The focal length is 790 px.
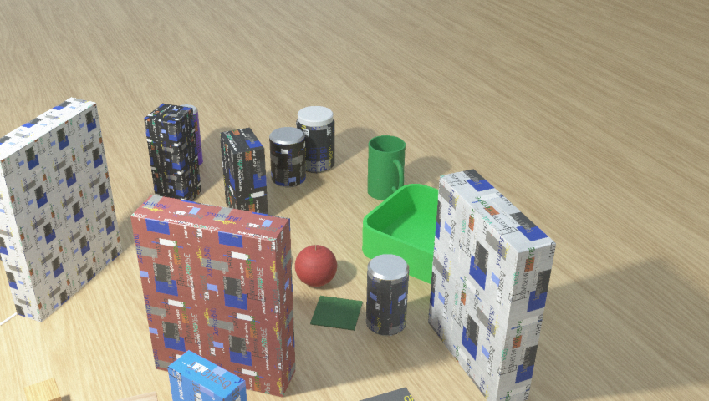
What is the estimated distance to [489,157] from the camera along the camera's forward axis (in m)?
1.80

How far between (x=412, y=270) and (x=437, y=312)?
157mm

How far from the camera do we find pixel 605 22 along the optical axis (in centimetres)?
258.7

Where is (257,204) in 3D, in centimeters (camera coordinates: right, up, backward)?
(-18.8, -0.7, -153.9)

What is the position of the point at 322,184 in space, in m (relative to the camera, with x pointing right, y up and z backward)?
(-0.069, 0.035, -1.687)

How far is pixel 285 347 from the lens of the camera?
3.736ft

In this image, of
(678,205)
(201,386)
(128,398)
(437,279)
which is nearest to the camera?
(201,386)

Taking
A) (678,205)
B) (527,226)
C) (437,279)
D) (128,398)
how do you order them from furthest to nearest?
(678,205) > (437,279) > (128,398) > (527,226)

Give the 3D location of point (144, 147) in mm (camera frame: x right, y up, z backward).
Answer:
(-484, 122, -1817)

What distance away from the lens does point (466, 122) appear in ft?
6.39

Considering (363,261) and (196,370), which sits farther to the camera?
(363,261)

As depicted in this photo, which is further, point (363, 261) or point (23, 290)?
point (363, 261)

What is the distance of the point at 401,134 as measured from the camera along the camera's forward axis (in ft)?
6.19

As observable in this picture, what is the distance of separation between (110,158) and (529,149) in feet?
3.13

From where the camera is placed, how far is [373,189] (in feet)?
5.35

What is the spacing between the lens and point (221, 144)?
60.42 inches

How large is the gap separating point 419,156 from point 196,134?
0.50 metres

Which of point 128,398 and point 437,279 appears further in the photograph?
point 437,279

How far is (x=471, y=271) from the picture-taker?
44.46 inches

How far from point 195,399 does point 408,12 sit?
1.93 meters

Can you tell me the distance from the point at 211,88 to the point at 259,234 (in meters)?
1.16

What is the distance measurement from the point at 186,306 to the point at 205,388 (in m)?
0.20

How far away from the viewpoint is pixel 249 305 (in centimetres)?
108.7
